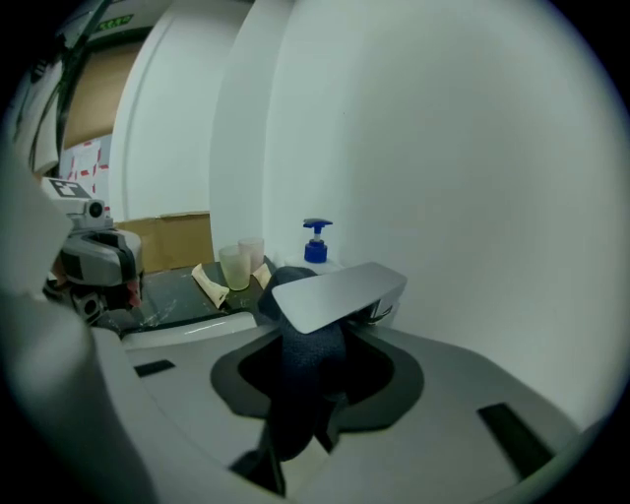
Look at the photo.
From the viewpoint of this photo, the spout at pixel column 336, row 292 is 10 cm away.
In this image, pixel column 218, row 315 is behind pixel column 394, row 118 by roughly 14 cm.
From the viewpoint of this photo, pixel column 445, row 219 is 11 cm away.
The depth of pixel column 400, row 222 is 15 cm.
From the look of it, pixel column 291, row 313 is 8 cm from the camera.
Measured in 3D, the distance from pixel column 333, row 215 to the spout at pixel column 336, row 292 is 17 cm.
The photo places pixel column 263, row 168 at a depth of 51 cm.
